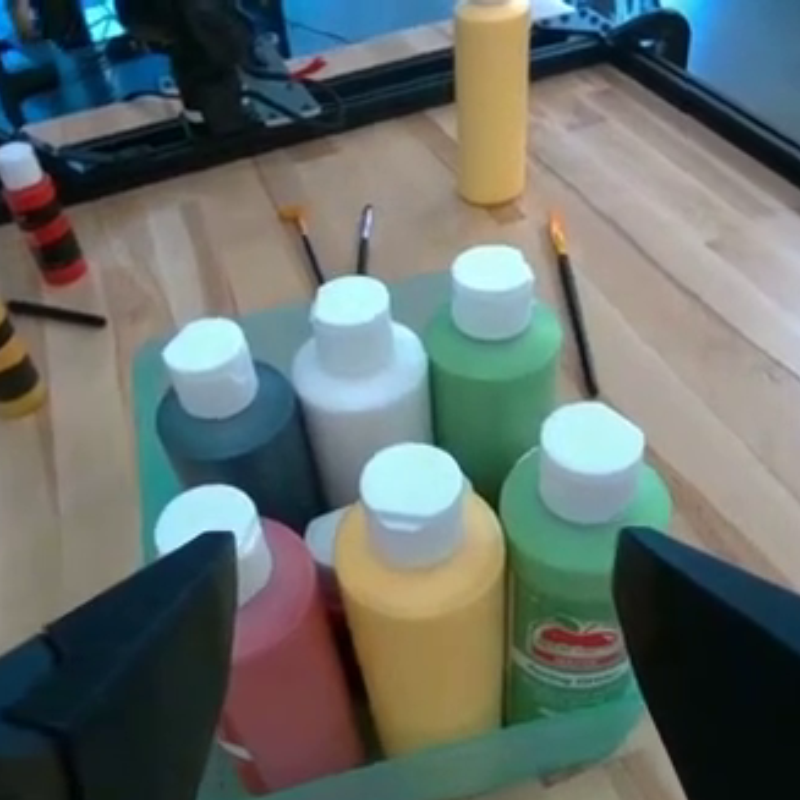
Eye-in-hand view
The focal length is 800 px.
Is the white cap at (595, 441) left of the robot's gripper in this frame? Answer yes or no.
No
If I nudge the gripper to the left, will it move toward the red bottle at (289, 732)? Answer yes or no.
Yes
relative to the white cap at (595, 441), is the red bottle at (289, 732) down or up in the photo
down
